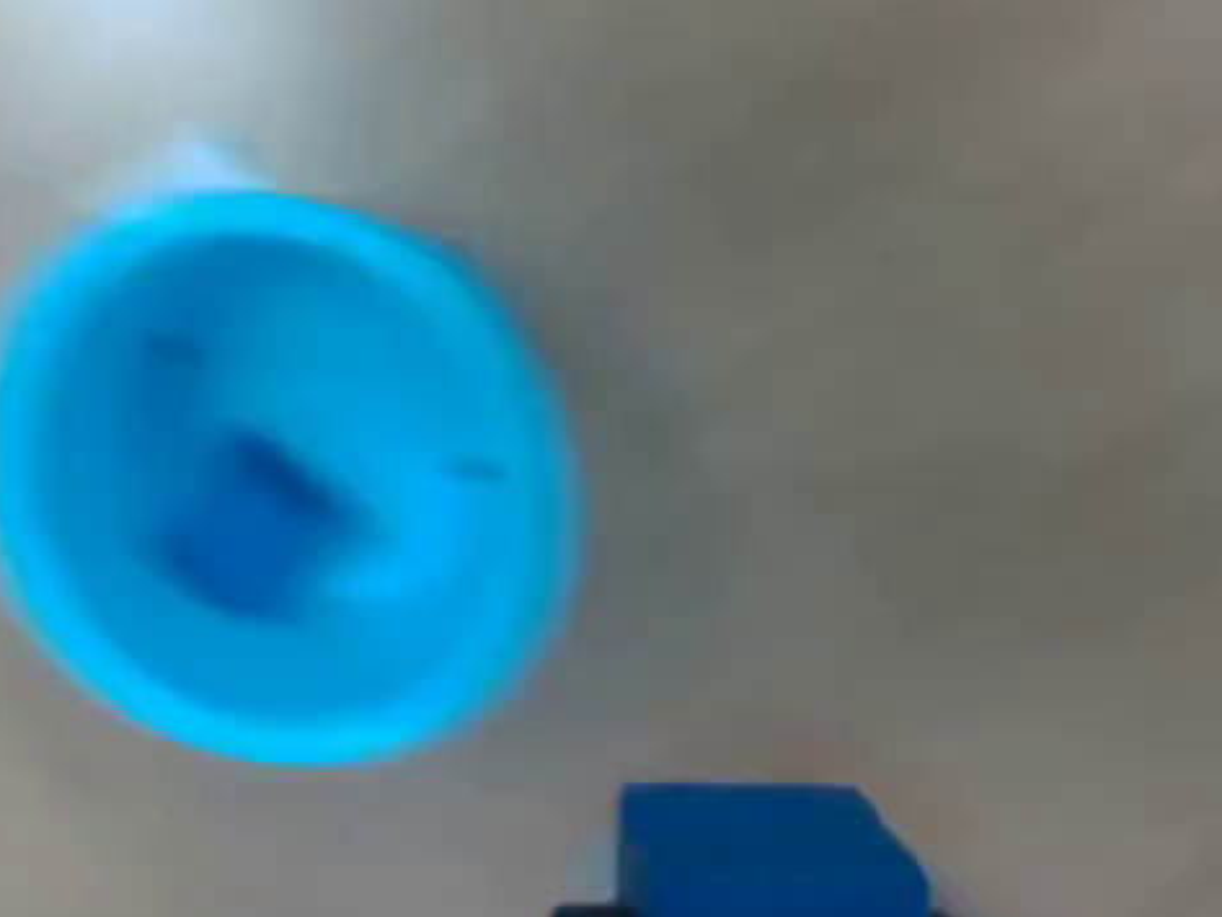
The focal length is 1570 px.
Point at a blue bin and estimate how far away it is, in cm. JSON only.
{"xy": [272, 489], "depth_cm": 33.5}
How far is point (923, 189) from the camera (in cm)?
31.8
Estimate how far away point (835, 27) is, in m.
0.312
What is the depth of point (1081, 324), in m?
0.322
